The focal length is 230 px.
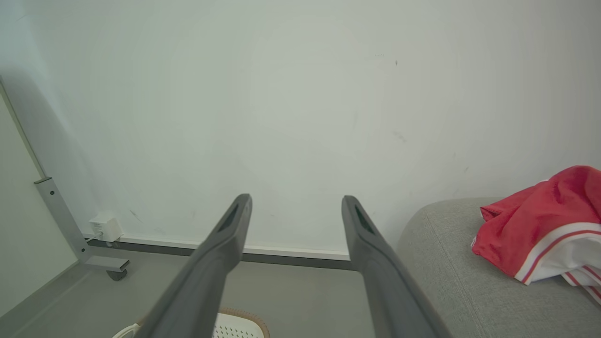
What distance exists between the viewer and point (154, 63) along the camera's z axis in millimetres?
590

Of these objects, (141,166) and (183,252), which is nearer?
(141,166)

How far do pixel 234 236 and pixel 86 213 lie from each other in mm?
1181

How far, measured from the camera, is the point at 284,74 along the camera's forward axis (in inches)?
21.25

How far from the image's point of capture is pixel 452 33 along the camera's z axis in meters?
0.439

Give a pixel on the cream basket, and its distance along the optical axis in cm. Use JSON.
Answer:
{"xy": [237, 326], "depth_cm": 48.9}

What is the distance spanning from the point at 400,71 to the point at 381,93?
0.187 feet

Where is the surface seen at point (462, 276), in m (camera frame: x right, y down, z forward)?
(0.218, 0.120, 0.301)

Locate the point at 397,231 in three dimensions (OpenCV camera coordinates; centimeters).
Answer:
(28.0, 12.5, 65.5)

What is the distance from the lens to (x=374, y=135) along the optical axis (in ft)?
1.826

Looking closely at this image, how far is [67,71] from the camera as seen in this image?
65.2 cm

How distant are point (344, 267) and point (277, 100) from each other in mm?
548

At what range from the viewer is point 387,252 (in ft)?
0.255

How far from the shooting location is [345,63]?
1.651 ft

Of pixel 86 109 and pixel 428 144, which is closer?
pixel 428 144

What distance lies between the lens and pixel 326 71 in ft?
1.701

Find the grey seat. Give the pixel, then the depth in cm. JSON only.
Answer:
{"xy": [446, 263], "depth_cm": 33.4}

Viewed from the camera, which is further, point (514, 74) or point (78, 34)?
point (78, 34)

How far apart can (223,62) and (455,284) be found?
2.100ft
